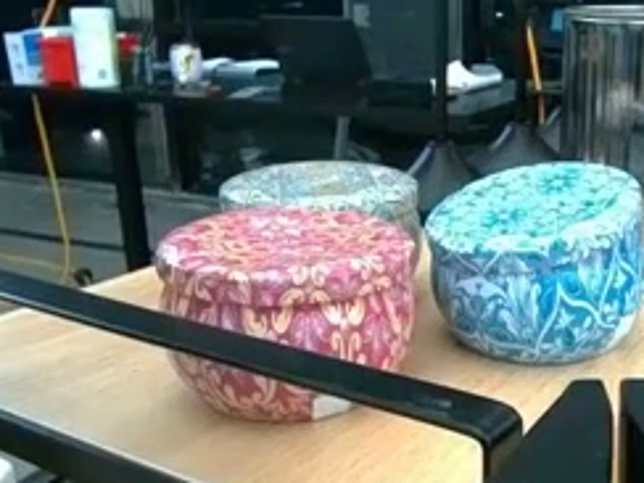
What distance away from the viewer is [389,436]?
19.9cm

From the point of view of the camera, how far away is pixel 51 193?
4.269m

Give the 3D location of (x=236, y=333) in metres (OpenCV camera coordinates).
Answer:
(-0.016, 0.019, 0.178)

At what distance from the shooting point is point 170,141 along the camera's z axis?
4014 millimetres

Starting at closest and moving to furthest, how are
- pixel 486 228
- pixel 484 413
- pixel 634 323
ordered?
pixel 484 413 → pixel 486 228 → pixel 634 323

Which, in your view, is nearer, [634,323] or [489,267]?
[489,267]

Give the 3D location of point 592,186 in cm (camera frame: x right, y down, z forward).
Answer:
(7.6, -1.6, 23.4)

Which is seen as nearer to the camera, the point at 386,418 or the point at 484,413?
the point at 484,413

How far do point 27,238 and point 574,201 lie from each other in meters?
3.831

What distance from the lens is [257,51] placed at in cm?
311.0

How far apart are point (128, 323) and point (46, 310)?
0.089 ft

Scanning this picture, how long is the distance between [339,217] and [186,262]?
0.048 m

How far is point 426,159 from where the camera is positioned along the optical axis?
394mm

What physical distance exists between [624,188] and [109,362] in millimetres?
149

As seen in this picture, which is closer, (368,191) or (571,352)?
(571,352)

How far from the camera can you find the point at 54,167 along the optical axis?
4254 millimetres

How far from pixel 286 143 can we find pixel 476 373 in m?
3.592

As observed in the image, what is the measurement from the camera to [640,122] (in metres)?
0.303

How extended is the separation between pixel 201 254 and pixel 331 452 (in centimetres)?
5.5

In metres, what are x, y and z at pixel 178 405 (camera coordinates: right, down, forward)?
(-0.034, 0.041, 0.227)

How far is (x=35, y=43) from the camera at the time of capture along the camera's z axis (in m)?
2.610

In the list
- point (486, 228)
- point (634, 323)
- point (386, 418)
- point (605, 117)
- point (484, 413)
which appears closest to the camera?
point (484, 413)

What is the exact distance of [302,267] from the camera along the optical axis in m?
0.201
